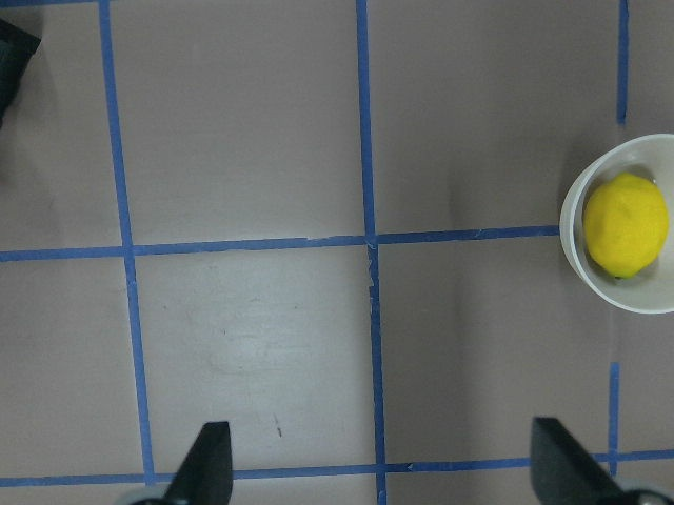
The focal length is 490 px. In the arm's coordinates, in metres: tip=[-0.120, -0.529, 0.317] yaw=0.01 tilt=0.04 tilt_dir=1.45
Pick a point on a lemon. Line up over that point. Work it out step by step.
Lemon: at (626, 218)
Spot straight below the gripper: (353, 287)
Offset right in the image ~ 0.237 m
Offset up in the image ~ 0.064 m
Image right, in the arm's axes = (cos(yaw), sin(yaw)) = (cos(0.01), sin(0.01)) = (1.000, 0.010)
Image up, in the arm's axes = (-sin(yaw), cos(yaw)) = (-0.010, 1.000)
Move = offset right * image right + offset up * image up = 0.237 * (1.000, 0.010) + 0.064 * (-0.010, 1.000) = (0.236, 0.066) m
Goal = tip + move = (-0.120, -0.529) + (0.236, 0.066) = (0.116, -0.463) m
Length of the move = sqrt(0.236**2 + 0.066**2) = 0.245 m
Lined up before moving (within 0.02 m)? 0.245 >= 0.02, so no
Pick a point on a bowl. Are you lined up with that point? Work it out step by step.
Bowl: at (647, 157)
Spot straight below the gripper: (353, 287)
Offset right in the image ~ 0.270 m
Offset up in the image ~ 0.119 m
Image right, in the arm's axes = (cos(yaw), sin(yaw)) = (cos(0.01), sin(0.01)) = (1.000, 0.010)
Image up, in the arm's axes = (-sin(yaw), cos(yaw)) = (-0.010, 1.000)
Move = offset right * image right + offset up * image up = 0.270 * (1.000, 0.010) + 0.119 * (-0.010, 1.000) = (0.269, 0.122) m
Goal = tip + move = (-0.120, -0.529) + (0.269, 0.122) = (0.149, -0.407) m
Length of the move = sqrt(0.269**2 + 0.122**2) = 0.295 m
Lined up (within 0.02 m)? 0.295 >= 0.02, so no
